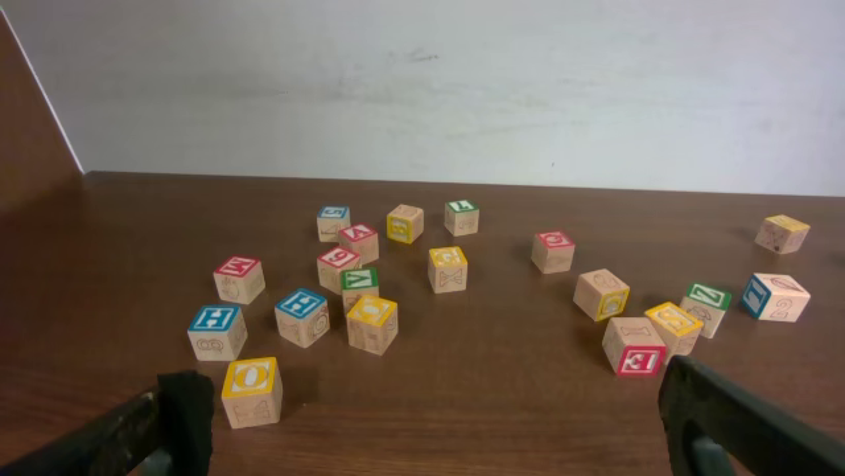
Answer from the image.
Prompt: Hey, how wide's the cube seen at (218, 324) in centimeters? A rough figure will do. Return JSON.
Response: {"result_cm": 4}

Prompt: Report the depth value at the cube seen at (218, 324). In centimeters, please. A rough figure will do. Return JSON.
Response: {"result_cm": 31}

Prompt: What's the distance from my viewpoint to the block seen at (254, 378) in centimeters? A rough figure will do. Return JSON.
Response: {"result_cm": 27}

